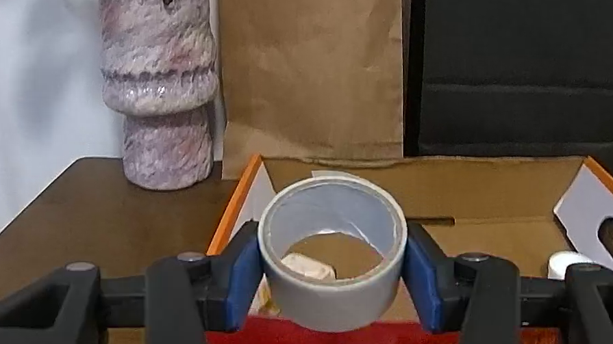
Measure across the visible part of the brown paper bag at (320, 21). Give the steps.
Physical size ≈ 20.9 cm
Edges: (219, 25), (401, 19)
Size in pixels = sqrt((401 - 219)^2 + (25 - 19)^2) = 182 px
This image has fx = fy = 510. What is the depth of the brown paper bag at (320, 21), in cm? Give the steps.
Distance from the camera = focal length * physical size / size in pixels = 510 * 20.9 / 182 = 58.6 cm
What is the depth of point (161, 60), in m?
0.505
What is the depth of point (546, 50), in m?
0.507
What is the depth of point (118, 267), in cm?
41.6
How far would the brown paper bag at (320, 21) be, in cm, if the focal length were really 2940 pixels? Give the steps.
Distance from the camera = focal length * physical size / size in pixels = 2940 * 20.9 / 182 = 337.6 cm
